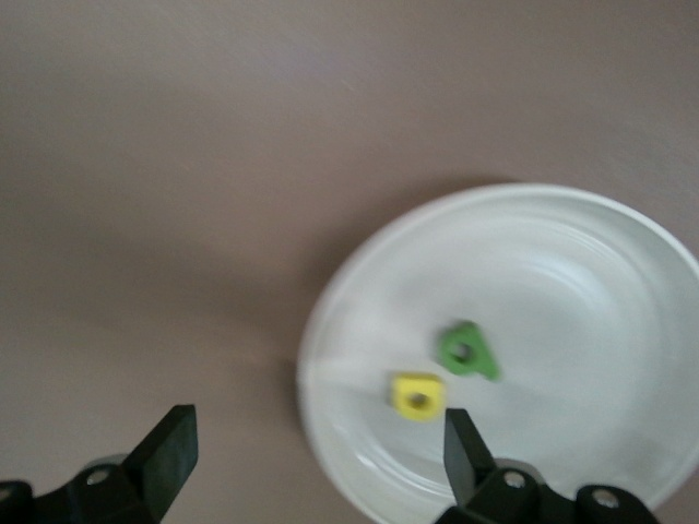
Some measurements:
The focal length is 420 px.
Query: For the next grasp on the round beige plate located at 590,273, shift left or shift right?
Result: Looks like right.
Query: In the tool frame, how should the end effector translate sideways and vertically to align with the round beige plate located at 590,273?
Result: Move the gripper 12.6 centimeters to the right and 5.0 centimeters up.
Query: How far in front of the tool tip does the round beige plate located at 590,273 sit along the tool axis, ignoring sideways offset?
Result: Roughly 4.4 centimeters ahead of the tips.
